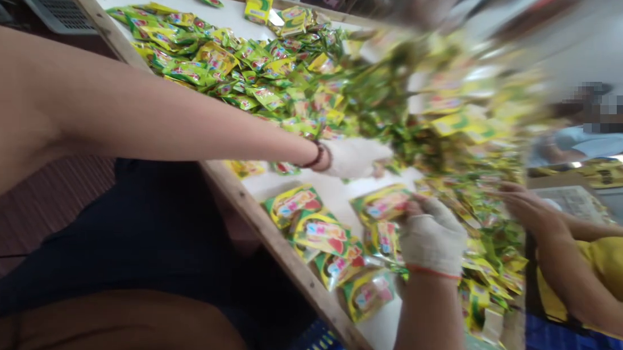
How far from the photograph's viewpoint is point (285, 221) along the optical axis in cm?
25.5

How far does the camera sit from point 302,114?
12.86 inches

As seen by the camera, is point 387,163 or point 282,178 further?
point 387,163

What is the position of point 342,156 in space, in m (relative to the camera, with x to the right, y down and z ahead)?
(0.036, -0.029, 0.218)

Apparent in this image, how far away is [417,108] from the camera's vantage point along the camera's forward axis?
44.4 cm

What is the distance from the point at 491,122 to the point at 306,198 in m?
0.520

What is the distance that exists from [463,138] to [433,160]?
0.109 metres

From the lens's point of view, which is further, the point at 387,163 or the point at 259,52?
the point at 387,163

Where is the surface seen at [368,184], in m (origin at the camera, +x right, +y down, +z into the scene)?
(0.121, 0.024, 0.411)

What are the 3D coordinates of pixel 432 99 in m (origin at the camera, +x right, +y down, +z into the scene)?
(0.283, -0.239, 0.443)

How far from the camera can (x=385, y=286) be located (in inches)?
12.23

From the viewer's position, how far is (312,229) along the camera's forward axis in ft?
0.818

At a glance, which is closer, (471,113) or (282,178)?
(282,178)

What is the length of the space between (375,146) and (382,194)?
0.320 ft

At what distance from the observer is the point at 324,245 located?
254mm

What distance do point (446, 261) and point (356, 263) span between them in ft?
0.371

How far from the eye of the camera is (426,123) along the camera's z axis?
18.28 inches

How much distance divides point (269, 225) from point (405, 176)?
386 mm

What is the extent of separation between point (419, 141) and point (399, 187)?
1.019 ft

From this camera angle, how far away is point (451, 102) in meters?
0.446

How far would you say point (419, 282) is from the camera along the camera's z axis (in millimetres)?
256
